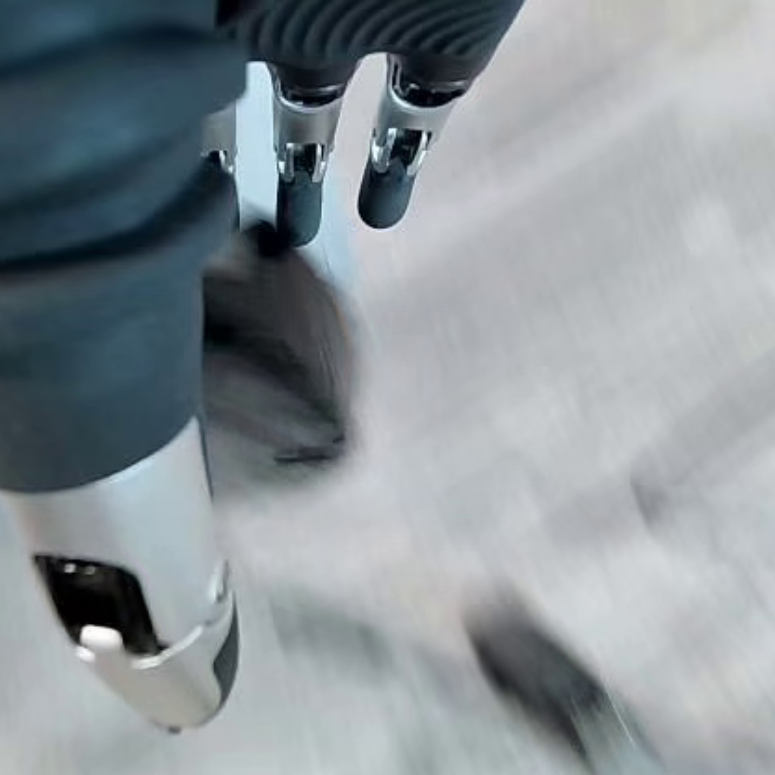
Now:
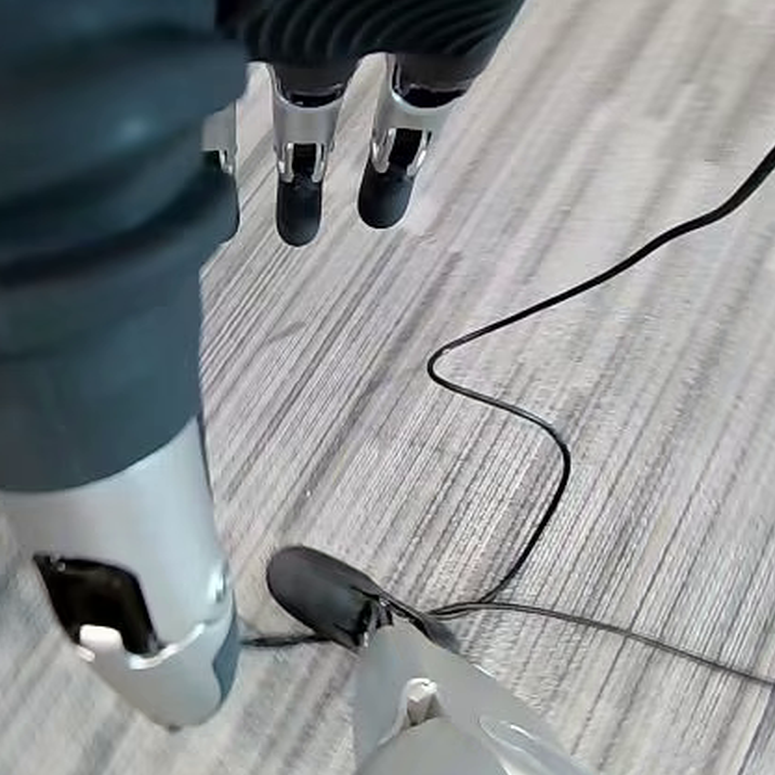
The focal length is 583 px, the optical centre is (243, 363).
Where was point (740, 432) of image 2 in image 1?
out of view
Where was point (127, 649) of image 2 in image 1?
on the gripper
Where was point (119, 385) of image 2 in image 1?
on the gripper
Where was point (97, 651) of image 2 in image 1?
on the gripper
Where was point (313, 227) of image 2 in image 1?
on the gripper
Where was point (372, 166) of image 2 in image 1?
on the gripper
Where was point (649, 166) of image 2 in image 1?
out of view
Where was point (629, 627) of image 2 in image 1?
out of view
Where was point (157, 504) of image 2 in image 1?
on the gripper
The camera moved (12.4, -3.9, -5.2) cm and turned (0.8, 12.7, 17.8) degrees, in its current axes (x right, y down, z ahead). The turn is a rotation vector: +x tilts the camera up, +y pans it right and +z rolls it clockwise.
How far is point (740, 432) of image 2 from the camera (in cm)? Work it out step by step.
In image 1: out of view, so can't triangulate
Estimated depth ≈ 59.2 cm
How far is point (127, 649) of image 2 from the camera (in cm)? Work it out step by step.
In image 1: it moves with the camera, so can't triangulate
Estimated depth ≈ 7.1 cm
